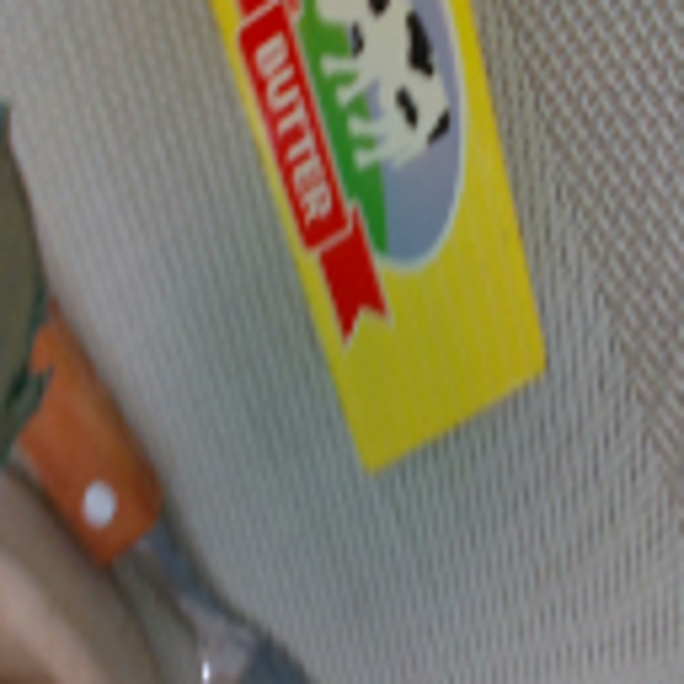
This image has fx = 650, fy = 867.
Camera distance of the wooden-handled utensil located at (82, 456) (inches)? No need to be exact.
5 inches.
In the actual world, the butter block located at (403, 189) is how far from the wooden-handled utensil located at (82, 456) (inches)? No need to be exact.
3 inches.
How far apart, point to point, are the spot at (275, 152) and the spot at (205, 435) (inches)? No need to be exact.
2 inches.
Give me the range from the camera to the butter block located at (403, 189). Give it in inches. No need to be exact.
4 inches.
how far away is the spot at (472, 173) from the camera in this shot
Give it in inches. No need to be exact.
4 inches.
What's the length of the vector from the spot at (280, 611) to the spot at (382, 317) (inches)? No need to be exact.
3 inches.
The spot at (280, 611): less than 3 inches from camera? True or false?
False.
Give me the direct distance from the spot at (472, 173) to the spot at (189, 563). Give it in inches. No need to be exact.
4 inches.
